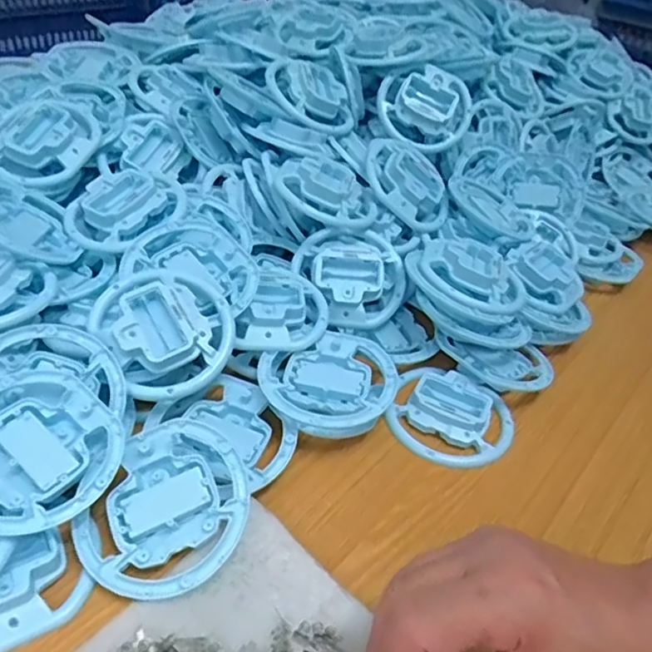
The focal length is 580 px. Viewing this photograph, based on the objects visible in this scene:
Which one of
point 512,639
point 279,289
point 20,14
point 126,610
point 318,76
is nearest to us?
point 512,639

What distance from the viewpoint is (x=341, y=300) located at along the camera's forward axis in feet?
1.716

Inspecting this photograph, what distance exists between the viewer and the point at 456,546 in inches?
10.62

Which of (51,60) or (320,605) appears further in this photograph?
(51,60)

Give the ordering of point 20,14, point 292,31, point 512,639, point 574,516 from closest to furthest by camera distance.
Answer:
point 512,639 < point 574,516 < point 292,31 < point 20,14

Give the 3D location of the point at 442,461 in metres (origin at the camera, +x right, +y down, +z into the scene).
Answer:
(0.090, 0.104, 0.447)

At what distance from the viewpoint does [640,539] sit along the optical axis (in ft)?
1.418

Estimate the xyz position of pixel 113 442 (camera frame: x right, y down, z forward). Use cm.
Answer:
(-13.5, 7.4, 37.1)

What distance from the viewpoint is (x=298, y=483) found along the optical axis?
1.371 feet

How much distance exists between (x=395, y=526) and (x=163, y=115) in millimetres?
470

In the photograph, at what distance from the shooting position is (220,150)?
2.001 feet

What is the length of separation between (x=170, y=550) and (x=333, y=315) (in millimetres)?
250

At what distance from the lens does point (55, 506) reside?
348mm

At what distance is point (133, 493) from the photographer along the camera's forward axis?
1.223 feet

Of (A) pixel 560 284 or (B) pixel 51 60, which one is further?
(B) pixel 51 60

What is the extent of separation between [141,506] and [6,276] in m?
0.204

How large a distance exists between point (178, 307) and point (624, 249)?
1.793 ft

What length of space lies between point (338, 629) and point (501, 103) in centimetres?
63.8

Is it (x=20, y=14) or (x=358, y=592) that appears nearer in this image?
(x=358, y=592)

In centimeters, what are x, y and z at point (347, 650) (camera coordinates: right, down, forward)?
(1.2, 17.6, 31.7)

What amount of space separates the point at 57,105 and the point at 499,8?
748 millimetres

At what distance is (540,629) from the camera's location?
22.6 cm

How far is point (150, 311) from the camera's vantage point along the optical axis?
16.97 inches
